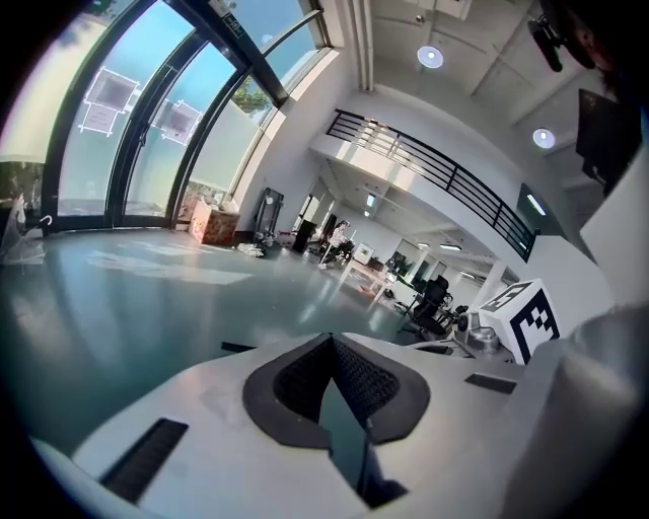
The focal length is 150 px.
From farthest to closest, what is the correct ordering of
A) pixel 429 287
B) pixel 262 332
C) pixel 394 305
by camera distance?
pixel 394 305 → pixel 429 287 → pixel 262 332

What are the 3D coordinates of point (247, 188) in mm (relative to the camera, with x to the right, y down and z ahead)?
(-1349, -1185, 2279)

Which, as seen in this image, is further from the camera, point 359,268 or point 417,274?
point 417,274

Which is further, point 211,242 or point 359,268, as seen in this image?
point 359,268

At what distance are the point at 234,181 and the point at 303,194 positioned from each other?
2.20 metres

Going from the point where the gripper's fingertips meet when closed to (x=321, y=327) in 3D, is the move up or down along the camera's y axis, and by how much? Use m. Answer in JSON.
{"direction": "down", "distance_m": 0.691}

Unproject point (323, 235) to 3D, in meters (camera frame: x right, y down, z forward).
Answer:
(-0.179, -0.973, 6.512)

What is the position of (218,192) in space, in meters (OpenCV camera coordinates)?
(-1.821, -1.103, 2.116)

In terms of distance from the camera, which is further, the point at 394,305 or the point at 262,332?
the point at 394,305

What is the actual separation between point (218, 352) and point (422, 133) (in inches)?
188.58

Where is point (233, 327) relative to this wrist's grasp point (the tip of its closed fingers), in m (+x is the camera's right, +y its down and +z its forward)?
(-0.720, 0.473, 0.883)

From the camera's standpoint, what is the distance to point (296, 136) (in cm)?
253.0

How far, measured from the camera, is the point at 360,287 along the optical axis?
373.1cm

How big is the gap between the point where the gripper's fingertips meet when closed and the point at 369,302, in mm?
3180

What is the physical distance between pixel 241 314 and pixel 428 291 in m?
2.63

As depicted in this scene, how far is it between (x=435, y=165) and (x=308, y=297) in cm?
366.9

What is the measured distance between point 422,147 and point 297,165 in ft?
9.34

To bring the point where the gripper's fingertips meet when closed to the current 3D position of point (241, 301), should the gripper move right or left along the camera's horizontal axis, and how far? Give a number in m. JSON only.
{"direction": "left", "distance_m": 0.814}

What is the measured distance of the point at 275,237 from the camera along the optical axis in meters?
3.66

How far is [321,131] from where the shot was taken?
9.909ft

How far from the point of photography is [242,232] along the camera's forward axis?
2745 mm

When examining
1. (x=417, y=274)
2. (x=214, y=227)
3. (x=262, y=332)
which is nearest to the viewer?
(x=262, y=332)

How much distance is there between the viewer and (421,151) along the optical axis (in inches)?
104.29

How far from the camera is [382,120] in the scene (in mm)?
2761

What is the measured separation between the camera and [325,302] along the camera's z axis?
7.008ft

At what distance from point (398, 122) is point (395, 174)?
1479mm

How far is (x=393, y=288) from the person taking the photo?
5.61 m
